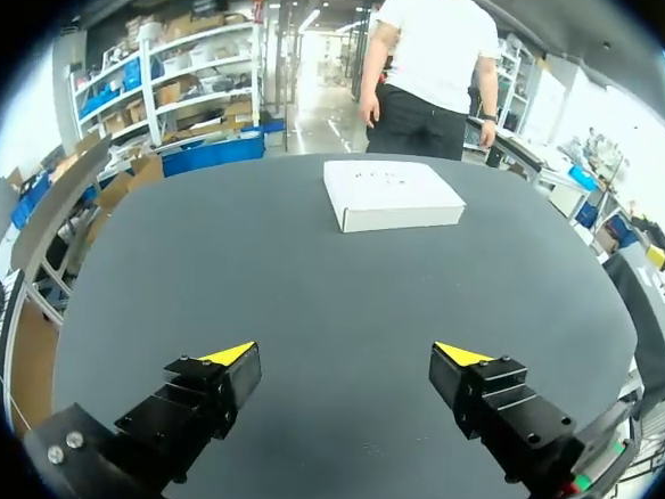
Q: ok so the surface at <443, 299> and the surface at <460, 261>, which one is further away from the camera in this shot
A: Looking at the surface at <443, 299> and the surface at <460, 261>, the one further back is the surface at <460, 261>.
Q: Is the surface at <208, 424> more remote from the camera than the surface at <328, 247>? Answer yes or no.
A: no
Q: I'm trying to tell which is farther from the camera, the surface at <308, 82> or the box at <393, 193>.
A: Of the surface at <308, 82> and the box at <393, 193>, the camera is farther from the surface at <308, 82>.
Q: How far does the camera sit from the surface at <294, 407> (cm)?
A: The camera's distance to the surface at <294, 407> comes out to 17.4 centimetres.
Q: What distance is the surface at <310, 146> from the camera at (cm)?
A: The camera's distance to the surface at <310, 146> comes out to 239.2 centimetres.
